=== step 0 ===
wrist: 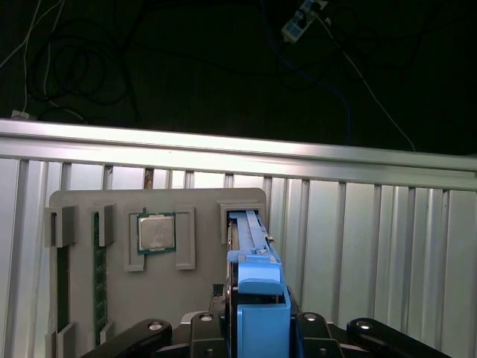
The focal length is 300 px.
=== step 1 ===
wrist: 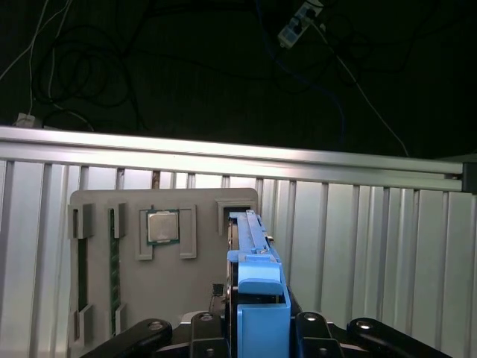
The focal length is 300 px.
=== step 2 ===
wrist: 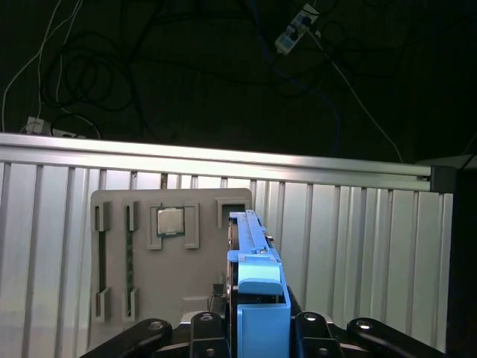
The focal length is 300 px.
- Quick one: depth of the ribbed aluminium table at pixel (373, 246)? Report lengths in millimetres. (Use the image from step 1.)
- 362mm
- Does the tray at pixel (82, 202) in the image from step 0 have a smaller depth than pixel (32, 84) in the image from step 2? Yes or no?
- yes
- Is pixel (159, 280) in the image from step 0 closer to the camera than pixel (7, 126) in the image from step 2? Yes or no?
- yes
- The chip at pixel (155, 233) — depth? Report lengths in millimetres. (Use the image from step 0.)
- 274mm
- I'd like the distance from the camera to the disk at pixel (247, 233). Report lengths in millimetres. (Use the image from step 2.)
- 173mm
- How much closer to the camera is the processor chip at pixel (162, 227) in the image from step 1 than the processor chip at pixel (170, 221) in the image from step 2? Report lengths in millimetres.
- 55mm
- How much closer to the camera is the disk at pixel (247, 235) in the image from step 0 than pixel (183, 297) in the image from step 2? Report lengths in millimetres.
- 199mm
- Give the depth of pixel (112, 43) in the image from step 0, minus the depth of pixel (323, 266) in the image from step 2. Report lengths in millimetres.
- 707mm
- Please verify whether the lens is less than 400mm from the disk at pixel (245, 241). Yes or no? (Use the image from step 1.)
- yes
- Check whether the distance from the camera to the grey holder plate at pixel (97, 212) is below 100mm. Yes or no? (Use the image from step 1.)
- no
